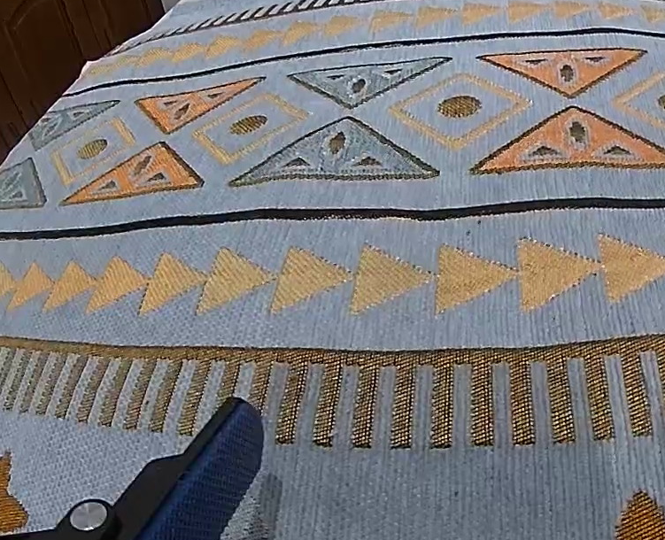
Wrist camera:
For the surface at (461, 517) and the surface at (175, 497), which is farther from the camera?
Answer: surface at (461, 517)
Along the optical axis, what's the offset from the surface at (432, 373) to the surface at (217, 57), in centimeters? Just the number.
Answer: 17.0
Which is nearer to the camera, would you say: the surface at (355, 117) or the surface at (505, 273)?
Answer: surface at (505, 273)
How far away from the viewer does the surface at (382, 304) sit, in centimeters? Just the number.
Answer: 17.2
Between the surface at (217, 57) and the surface at (461, 517), how far is it, in centimeters? Just the number.
Answer: 29.5
